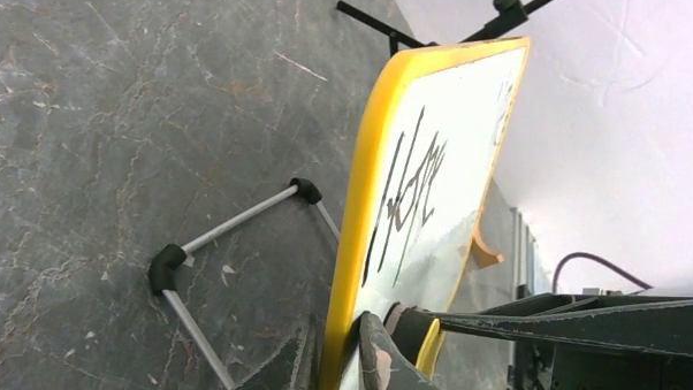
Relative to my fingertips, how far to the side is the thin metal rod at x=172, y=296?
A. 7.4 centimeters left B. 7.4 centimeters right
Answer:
A
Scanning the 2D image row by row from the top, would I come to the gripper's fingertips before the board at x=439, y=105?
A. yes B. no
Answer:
B
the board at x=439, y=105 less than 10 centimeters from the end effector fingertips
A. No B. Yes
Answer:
B
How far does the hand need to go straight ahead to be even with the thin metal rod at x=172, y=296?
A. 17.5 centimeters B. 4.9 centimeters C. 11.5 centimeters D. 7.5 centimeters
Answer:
B
